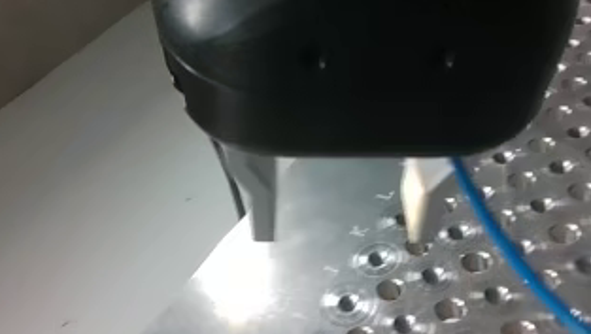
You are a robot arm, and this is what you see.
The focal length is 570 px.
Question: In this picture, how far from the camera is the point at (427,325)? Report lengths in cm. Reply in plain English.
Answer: From the viewpoint of this photo, the point at (427,325) is 16.6 cm away.

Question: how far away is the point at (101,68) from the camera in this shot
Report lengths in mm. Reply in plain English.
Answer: The distance between the lens and the point at (101,68) is 2198 mm.

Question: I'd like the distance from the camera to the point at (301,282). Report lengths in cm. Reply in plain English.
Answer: The point at (301,282) has a depth from the camera of 19.2 cm.

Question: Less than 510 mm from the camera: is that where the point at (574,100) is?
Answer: yes

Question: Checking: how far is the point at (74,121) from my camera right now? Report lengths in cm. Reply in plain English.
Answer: The depth of the point at (74,121) is 192.3 cm.

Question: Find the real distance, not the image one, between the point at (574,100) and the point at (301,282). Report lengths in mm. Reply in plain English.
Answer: A straight line from the point at (574,100) to the point at (301,282) would be 128 mm long.

